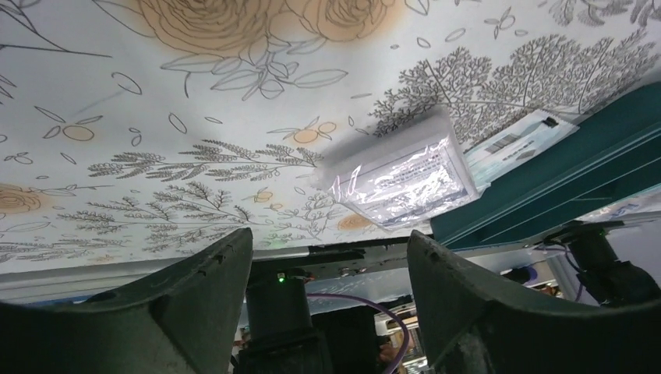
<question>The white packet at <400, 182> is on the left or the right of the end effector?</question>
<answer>right</answer>
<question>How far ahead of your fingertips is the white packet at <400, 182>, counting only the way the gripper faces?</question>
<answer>4 cm</answer>
